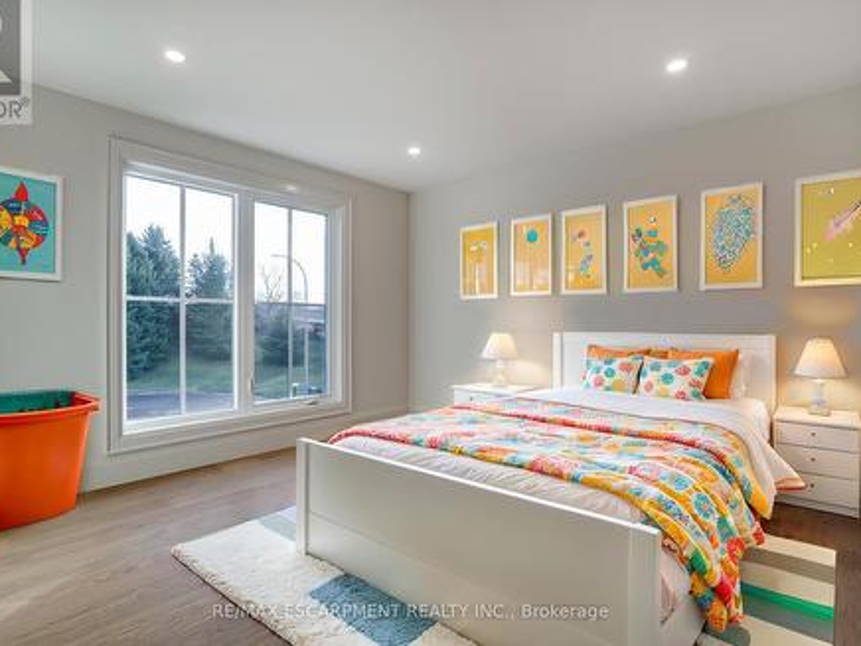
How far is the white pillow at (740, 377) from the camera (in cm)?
316.7
